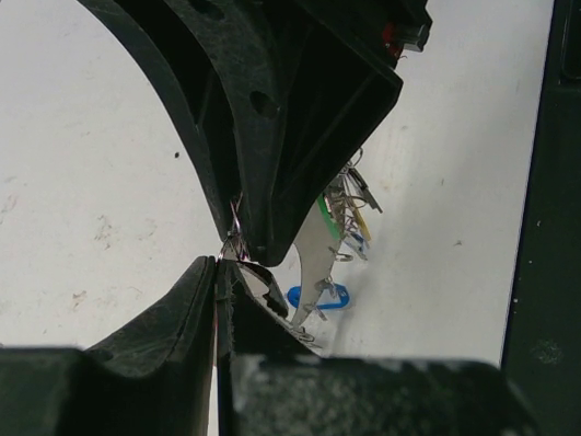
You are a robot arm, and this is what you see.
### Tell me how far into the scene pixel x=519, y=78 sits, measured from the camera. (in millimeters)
approx. 397 mm

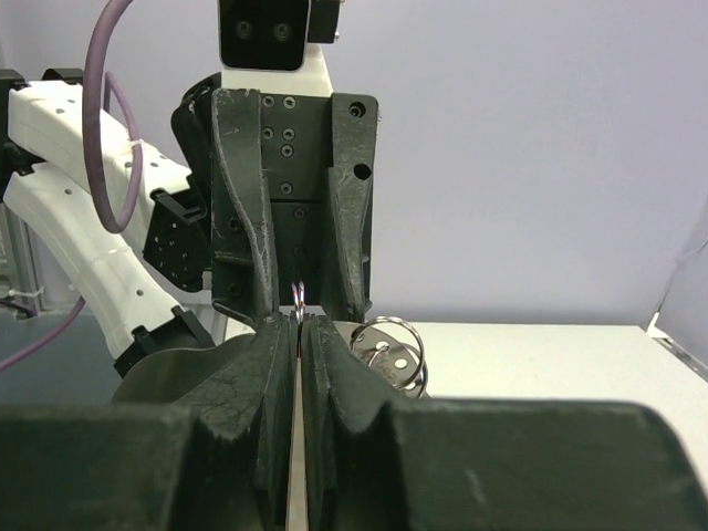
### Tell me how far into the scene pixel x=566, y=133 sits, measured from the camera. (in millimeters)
approx. 720 mm

